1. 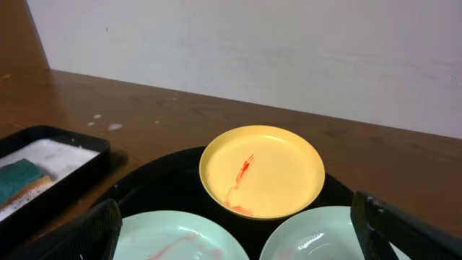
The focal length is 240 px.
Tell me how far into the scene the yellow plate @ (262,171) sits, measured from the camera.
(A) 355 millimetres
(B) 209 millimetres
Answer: (A) 355 millimetres
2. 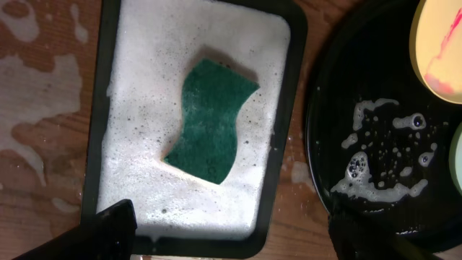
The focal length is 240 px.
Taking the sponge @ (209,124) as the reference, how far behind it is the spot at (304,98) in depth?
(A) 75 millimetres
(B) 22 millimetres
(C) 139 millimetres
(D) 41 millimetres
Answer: (D) 41 millimetres
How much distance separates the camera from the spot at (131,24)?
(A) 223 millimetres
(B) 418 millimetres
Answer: (A) 223 millimetres
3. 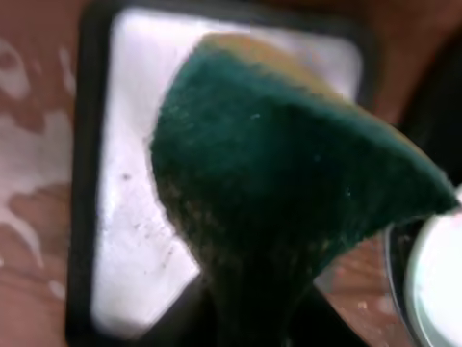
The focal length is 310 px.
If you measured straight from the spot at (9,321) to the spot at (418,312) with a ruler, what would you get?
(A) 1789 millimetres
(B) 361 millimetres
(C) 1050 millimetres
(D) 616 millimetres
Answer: (B) 361 millimetres
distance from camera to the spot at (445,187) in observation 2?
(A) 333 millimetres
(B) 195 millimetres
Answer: (A) 333 millimetres
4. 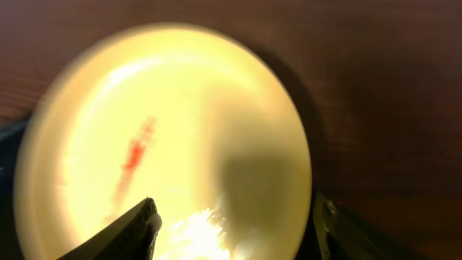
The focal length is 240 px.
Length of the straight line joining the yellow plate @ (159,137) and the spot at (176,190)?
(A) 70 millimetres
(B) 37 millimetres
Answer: (B) 37 millimetres
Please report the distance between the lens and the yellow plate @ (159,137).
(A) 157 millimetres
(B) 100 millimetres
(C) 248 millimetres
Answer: (A) 157 millimetres
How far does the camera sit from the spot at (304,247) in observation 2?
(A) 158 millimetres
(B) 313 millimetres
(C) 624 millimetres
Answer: (B) 313 millimetres
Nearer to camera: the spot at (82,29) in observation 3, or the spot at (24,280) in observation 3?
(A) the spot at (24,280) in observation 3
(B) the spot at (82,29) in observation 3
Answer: (B) the spot at (82,29) in observation 3
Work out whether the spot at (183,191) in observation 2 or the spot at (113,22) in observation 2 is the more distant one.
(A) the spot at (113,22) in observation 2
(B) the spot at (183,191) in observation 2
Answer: (B) the spot at (183,191) in observation 2
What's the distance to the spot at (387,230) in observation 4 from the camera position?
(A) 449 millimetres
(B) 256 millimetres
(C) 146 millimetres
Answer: (C) 146 millimetres
